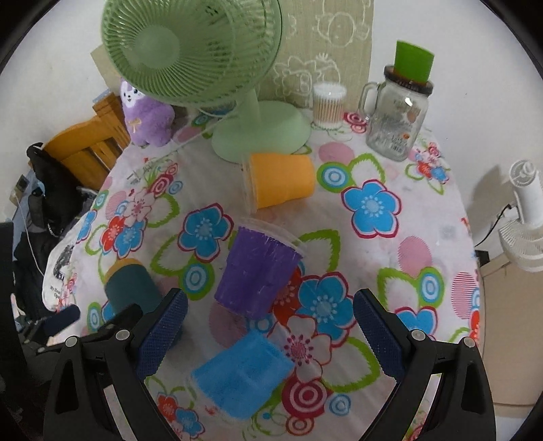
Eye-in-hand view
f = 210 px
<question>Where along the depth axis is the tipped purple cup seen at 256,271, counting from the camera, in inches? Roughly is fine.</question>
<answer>Approximately 7 in</answer>
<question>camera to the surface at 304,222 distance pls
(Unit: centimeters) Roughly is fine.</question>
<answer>Approximately 25 cm</answer>
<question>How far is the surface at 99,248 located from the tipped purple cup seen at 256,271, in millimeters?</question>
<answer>Approximately 314 mm</answer>
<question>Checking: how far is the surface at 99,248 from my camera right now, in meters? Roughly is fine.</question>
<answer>Approximately 0.28 m</answer>
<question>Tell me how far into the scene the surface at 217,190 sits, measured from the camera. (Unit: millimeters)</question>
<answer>Approximately 294 mm</answer>
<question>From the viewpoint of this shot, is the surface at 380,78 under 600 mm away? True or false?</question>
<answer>True</answer>
